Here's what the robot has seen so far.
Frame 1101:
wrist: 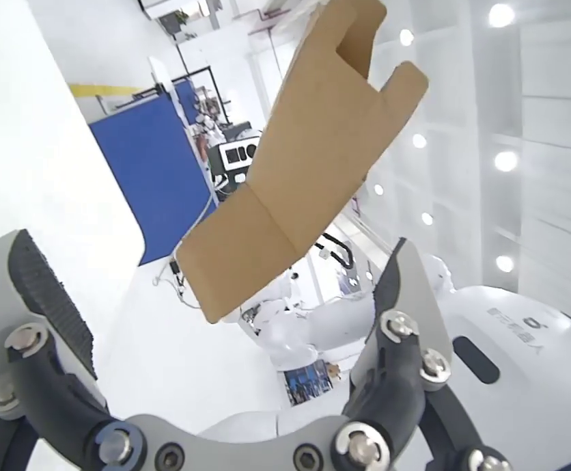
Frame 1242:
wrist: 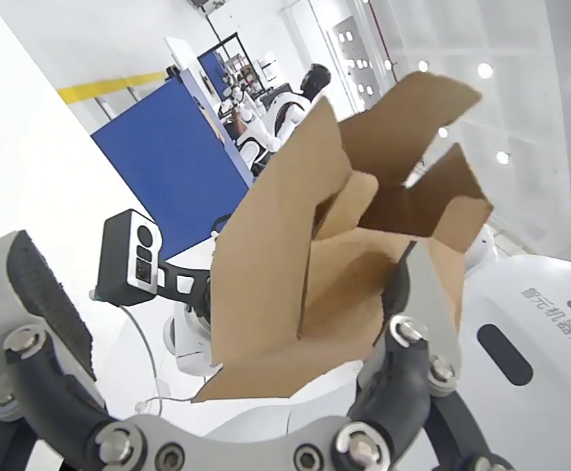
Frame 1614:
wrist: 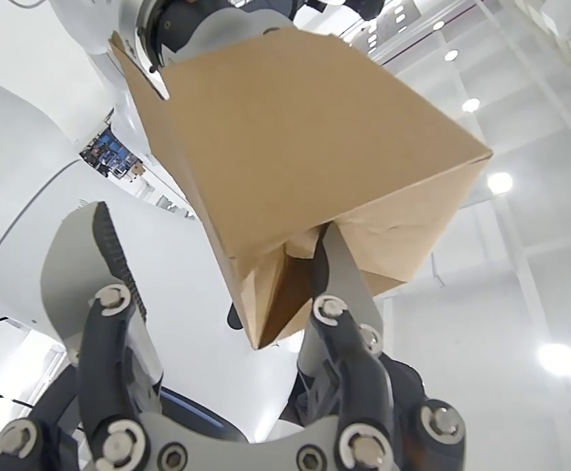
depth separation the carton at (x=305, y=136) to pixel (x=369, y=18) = 2.16 m
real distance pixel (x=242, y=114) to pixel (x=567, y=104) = 6.21 m
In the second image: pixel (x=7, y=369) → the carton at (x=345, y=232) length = 0.10 m
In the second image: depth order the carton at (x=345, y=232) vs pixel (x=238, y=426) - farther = pixel (x=238, y=426)
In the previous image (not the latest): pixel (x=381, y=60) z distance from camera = 7.06 m
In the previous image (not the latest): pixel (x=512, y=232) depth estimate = 6.37 m
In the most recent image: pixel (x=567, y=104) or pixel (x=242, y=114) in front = pixel (x=242, y=114)
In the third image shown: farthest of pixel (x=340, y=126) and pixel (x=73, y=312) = pixel (x=340, y=126)
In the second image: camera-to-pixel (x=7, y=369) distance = 0.06 m
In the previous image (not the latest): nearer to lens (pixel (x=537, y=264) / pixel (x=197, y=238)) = pixel (x=537, y=264)
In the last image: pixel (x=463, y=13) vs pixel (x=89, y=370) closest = pixel (x=89, y=370)
